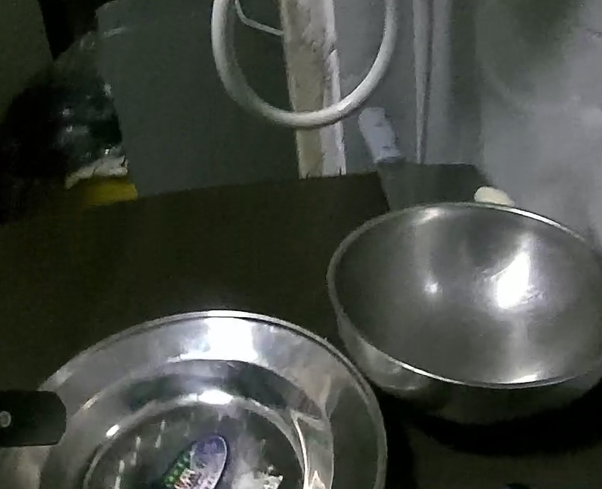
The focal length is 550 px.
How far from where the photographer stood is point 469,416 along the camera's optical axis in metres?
0.18

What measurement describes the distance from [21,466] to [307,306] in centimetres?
16.4

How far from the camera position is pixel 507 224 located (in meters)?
0.25

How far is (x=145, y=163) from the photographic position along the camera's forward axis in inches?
42.94

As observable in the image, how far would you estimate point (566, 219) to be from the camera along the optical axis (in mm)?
263

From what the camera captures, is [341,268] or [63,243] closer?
[341,268]

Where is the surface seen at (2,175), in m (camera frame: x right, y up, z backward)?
(-0.948, 0.262, -1.584)

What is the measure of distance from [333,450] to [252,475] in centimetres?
3.5

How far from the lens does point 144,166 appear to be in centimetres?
109.6

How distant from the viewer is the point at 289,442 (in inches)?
8.25

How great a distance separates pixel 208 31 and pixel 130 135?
0.858 feet

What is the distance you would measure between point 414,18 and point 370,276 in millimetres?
392

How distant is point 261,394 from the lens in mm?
226

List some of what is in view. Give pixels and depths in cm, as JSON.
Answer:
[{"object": "small oval sticker", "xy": [210, 469], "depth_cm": 20.7}]

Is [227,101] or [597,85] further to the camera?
[227,101]

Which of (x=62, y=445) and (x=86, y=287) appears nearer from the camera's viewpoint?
(x=62, y=445)

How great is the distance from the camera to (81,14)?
168.5 cm

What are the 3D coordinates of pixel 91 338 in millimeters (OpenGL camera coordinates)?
(-117, -48, -290)
